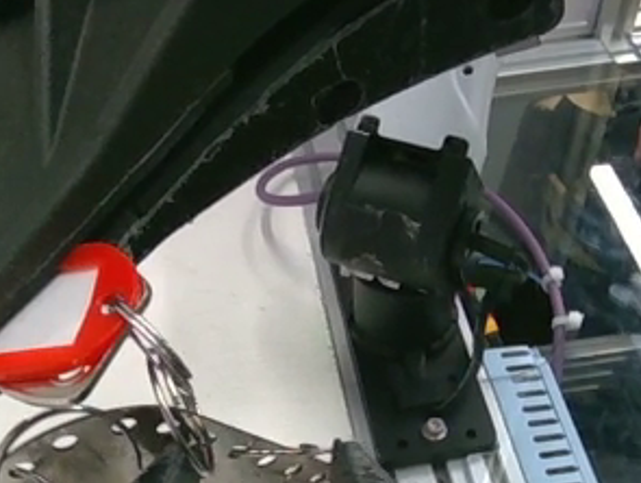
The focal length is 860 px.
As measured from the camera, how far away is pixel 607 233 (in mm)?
608

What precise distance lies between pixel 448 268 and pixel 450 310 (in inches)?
2.76

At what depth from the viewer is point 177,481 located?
11.8cm

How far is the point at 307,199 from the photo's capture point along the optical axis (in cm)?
63.1

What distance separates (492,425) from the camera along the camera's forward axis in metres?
0.49

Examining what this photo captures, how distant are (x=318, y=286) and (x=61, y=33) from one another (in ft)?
1.45

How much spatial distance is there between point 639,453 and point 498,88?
35.2cm

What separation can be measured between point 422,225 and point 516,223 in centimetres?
19.8

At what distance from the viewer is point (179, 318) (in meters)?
0.56

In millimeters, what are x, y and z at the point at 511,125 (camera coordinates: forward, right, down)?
(697, 149, -89)

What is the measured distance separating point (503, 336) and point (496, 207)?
0.11m

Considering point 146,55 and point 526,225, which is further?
point 526,225

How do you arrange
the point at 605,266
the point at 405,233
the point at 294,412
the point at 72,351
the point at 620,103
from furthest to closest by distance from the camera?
the point at 620,103, the point at 605,266, the point at 294,412, the point at 405,233, the point at 72,351

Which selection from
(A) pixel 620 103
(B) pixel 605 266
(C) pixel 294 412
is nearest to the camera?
(C) pixel 294 412

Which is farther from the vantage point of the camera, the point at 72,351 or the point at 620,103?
the point at 620,103

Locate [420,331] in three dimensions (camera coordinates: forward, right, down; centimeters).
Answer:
(49.5, 5.8, 5.3)

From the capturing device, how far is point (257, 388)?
51.8 cm

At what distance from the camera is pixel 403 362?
50.9cm

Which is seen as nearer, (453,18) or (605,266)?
(453,18)

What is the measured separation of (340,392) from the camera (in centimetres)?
51.4

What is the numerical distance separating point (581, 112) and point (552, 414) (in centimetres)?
29.6

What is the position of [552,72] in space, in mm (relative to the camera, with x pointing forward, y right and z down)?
(746, 193, -137)

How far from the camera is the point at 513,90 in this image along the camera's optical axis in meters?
0.73
